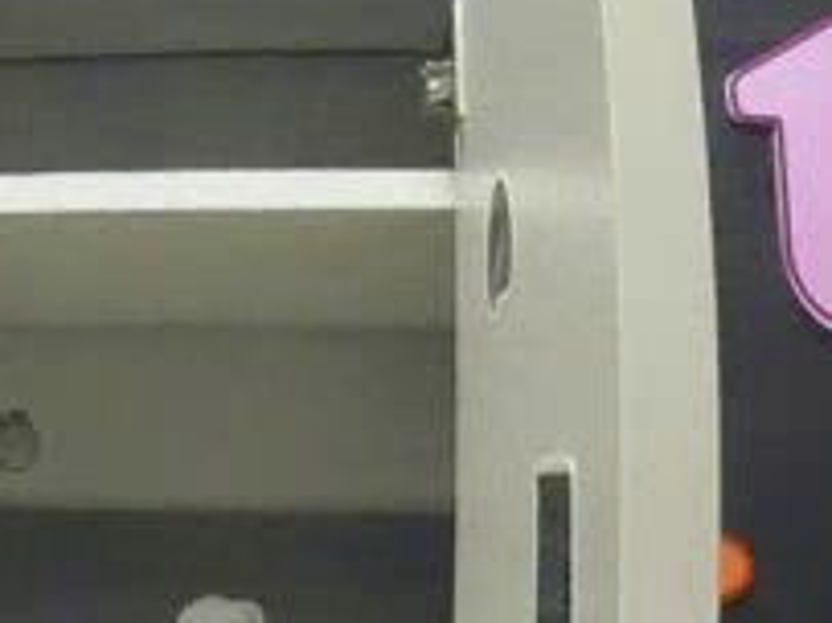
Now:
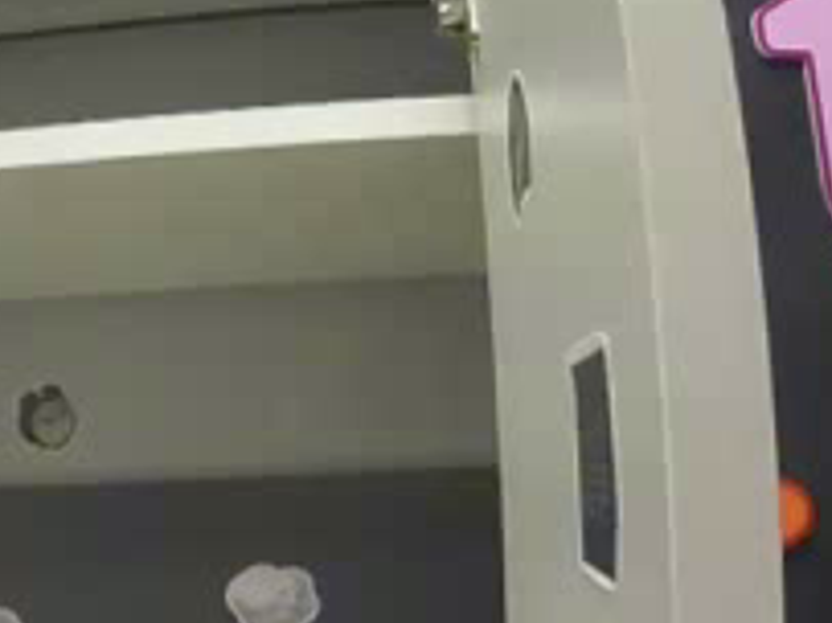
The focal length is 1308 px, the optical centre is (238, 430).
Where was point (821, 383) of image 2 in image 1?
[768, 448]
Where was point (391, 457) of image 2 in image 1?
[346, 500]
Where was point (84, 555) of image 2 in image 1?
[40, 577]
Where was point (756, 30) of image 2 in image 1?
[730, 101]
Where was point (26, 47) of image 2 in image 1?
[15, 76]
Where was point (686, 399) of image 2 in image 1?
[640, 528]
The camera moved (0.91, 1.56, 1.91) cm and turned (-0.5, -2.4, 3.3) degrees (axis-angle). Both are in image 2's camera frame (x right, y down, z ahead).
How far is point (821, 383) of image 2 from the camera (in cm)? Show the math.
Match in image 1: (768, 448)
Lens distortion: too large to triangulate
Depth ≈ 84.9 cm
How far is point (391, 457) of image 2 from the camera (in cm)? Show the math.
Match in image 1: (346, 500)
Lens distortion: too large to triangulate
Depth ≈ 69.7 cm
